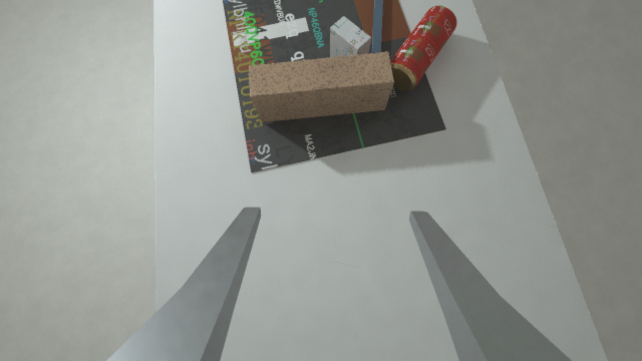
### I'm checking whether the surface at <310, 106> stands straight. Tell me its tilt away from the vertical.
0 degrees

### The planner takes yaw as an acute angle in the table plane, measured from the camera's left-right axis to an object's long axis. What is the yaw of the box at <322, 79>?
5 degrees

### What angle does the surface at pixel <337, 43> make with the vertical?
0 degrees

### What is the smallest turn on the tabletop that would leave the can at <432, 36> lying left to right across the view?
55 degrees

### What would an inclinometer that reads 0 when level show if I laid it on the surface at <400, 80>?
90 degrees

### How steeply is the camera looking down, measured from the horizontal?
74 degrees

